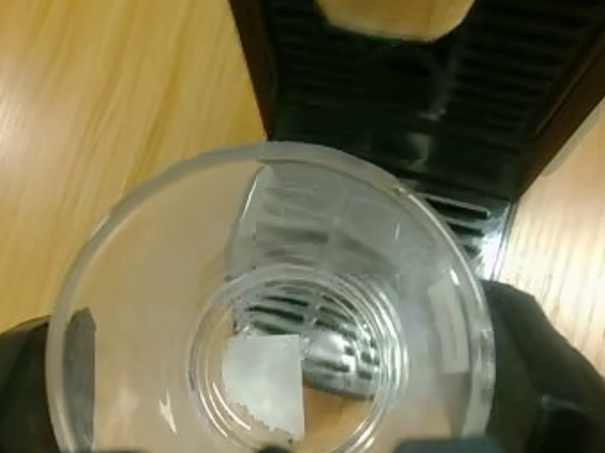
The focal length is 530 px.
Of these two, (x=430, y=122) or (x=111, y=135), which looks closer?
(x=430, y=122)

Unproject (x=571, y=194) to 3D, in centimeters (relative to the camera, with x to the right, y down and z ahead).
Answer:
(9.7, -1.1, 20.6)

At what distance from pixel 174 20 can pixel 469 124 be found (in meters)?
0.149

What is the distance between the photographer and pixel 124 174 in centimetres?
22.2

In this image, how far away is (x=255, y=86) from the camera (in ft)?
0.519

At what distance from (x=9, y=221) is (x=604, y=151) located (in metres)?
0.232

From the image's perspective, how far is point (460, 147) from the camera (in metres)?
0.160

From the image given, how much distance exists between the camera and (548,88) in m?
0.125

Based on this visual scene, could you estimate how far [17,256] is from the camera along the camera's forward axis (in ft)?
0.701

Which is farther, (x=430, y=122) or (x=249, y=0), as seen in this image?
(x=430, y=122)

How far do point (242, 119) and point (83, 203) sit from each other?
0.073m

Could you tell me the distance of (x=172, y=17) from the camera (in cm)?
24.4

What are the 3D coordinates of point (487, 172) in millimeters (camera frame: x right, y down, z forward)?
(55, -15, 169)

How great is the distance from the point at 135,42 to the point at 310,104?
0.396 feet

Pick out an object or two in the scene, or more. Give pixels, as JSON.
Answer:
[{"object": "glass", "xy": [274, 323]}]

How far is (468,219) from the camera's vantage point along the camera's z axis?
0.583ft

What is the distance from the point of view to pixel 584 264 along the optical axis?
0.645 ft

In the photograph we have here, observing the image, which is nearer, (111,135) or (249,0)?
(249,0)
